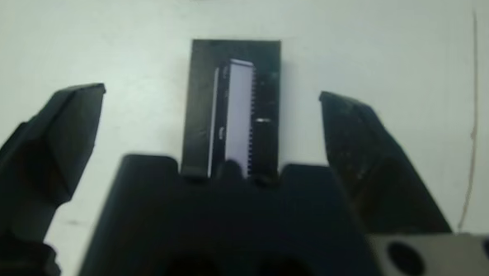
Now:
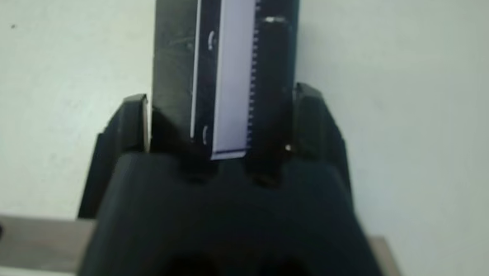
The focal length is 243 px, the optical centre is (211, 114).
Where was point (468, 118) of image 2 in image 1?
out of view
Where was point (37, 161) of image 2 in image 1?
[98, 53]
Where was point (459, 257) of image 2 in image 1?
[382, 41]
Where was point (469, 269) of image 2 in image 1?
[390, 47]
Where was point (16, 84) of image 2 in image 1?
[62, 8]
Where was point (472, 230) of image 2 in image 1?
[391, 24]
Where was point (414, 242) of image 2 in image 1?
[350, 38]
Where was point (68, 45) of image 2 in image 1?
out of view
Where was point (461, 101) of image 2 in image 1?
out of view
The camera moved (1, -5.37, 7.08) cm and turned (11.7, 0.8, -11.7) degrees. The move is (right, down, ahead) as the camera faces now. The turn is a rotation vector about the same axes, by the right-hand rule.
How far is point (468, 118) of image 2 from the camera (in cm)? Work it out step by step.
Same point in image 1: out of view, so can't triangulate
Depth ≈ 12.2 cm
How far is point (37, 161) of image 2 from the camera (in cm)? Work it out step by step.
Same point in image 1: (98, 53)
Lens distortion: small
With the camera's turn undone = (98, 53) rotated by (-11.7, -0.8, 11.7) degrees = (108, 82)
Parallax in y = 82 - 161 = -79 px
Pixels from centre = 82 - 114 = -32 px
Depth = (focal length · move down - pixels from centre · move ahead) / parallax = (243 · (-5.37) - (-32) · 7.08) / (-79) = (-1304.91 - (-226.56)) / (-79) = -1078.35 / (-79) = 13.6 cm
